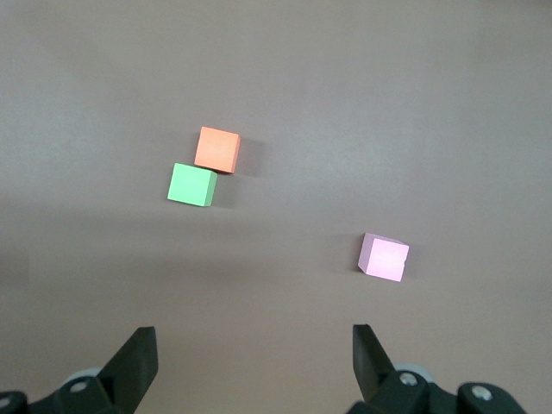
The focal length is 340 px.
Which is nearer to bumping into the top border of the picture: the pink block @ column 382, row 259 or the green block @ column 192, row 183?
=> The green block
Dragging a cursor across the photo from the right edge to the left edge, which would it pass first, the green block @ column 192, row 183 or the pink block @ column 382, row 259?
=> The pink block
In photo terms, if a rope tied to the green block @ column 192, row 183 is pulled leftwards, does the green block @ column 192, row 183 move away from the centre or toward the centre?
=> Away from the centre
Suppose I flip the picture like a mirror. Where does the orange block @ column 219, row 146 land relative to the pink block @ column 382, row 259: left or right?
=> Right
